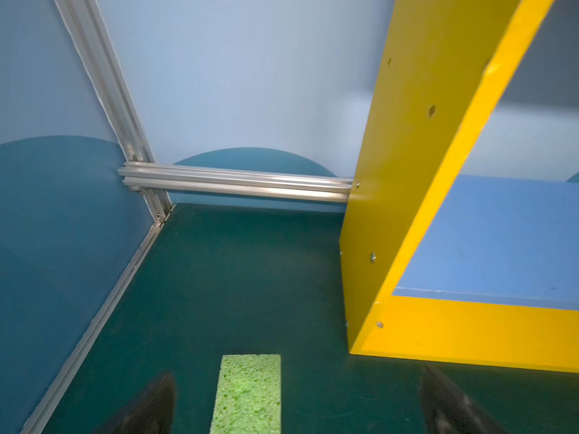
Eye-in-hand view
Q1. what correction lines the end effector up with the green sponge? horizontal and vertical
Roughly is fine.
A1. Left 5 centimeters, down 18 centimeters.

Q2. In this picture, how far from the camera is the green sponge? Roughly is fine.
A2. 27 centimeters.

